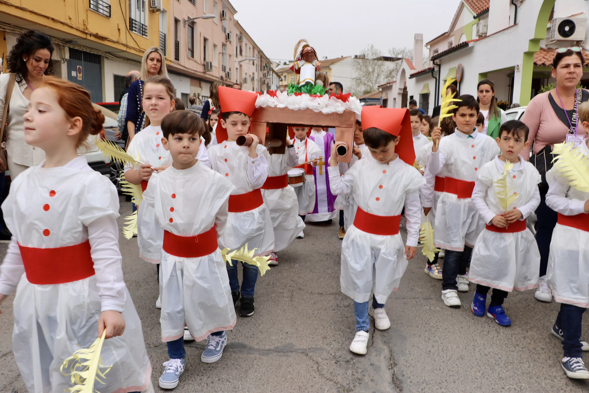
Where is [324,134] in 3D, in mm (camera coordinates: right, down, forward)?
(460, -939, 6742)

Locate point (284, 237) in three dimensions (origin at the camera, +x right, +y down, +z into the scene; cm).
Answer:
(-11, 44, 483)

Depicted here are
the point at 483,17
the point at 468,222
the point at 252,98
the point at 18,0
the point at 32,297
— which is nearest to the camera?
the point at 32,297

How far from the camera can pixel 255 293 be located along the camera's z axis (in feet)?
13.6

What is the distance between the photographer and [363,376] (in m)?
2.83

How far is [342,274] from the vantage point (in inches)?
133

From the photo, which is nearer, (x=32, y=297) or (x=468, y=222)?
(x=32, y=297)

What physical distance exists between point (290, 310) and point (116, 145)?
197 centimetres

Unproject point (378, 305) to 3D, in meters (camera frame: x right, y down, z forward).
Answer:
(0.67, 0.87, 3.52)

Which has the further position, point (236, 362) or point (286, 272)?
point (286, 272)

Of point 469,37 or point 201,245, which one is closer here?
point 201,245

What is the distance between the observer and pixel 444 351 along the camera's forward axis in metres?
3.10

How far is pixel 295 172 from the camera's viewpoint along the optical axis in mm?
5730

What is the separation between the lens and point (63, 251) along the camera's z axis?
1836 mm

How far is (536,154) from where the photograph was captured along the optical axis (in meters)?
3.91

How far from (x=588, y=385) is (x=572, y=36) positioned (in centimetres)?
1575

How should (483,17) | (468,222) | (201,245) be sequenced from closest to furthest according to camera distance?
1. (201,245)
2. (468,222)
3. (483,17)

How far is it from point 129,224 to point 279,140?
1.56 metres

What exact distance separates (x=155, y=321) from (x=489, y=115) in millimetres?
4158

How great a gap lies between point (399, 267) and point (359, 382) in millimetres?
920

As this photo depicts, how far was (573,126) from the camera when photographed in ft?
12.0

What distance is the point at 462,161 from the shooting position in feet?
13.5

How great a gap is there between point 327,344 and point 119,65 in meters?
17.5
